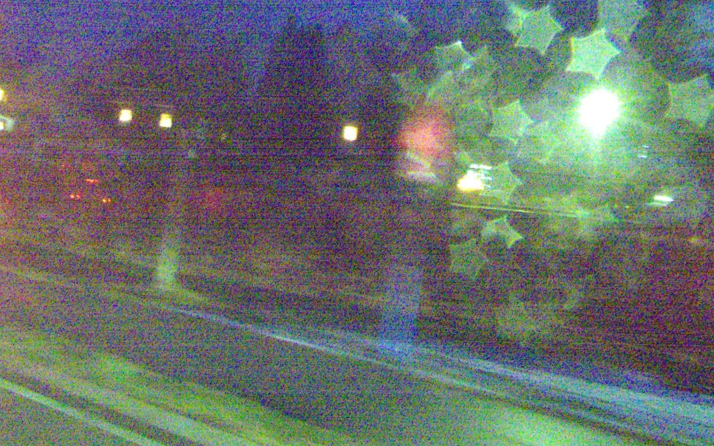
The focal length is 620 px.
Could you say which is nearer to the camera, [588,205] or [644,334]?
[644,334]

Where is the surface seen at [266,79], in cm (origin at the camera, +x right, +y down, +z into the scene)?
(-163, -246, 1082)

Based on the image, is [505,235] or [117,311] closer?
[117,311]

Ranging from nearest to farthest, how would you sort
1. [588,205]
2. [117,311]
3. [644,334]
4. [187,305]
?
[117,311] → [187,305] → [644,334] → [588,205]

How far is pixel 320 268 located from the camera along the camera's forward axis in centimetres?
1656

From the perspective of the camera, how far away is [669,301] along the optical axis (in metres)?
15.1

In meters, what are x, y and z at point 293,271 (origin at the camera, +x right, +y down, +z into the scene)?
(-1.77, 1.28, 16.75)

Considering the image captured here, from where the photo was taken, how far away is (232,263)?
1697 cm

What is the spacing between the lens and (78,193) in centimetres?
1808

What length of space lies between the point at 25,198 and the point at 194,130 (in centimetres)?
1108

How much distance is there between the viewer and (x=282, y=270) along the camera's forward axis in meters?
16.8

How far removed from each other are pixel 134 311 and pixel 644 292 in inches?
470

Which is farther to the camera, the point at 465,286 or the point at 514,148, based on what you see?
the point at 514,148

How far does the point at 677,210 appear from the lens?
61.9 feet

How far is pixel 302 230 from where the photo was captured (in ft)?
55.1

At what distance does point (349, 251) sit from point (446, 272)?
253 centimetres

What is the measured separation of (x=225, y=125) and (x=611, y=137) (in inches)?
1194

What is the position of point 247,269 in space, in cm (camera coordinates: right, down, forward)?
(-305, 124, 1693)

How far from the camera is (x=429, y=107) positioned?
7.61 m

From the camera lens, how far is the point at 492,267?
15830 millimetres

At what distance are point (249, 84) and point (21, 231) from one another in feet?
39.0

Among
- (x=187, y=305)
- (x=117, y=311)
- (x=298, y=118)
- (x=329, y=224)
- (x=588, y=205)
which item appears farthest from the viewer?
(x=298, y=118)

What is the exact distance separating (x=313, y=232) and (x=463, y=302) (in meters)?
4.26
